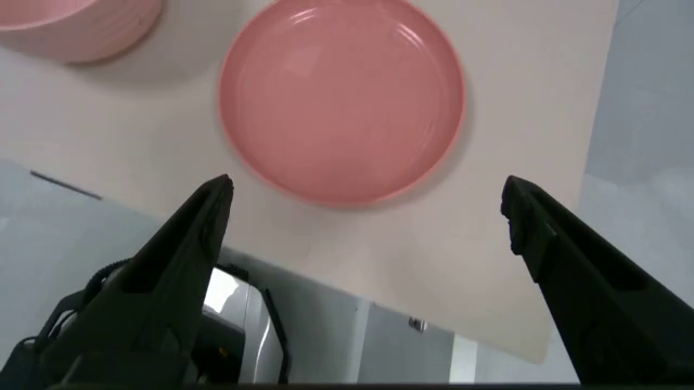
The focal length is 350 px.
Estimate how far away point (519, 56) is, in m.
0.259
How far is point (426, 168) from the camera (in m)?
0.227
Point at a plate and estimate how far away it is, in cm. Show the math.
Position in the image: (342, 103)
Endpoints: (219, 103), (464, 103)
Apparent size = 464 - 219 = 245 px
Physical size ≈ 16.6 cm
Distance = focal length · physical size / apparent size = 350 · 16.6 / 245 = 23.7 cm
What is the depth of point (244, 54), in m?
0.258
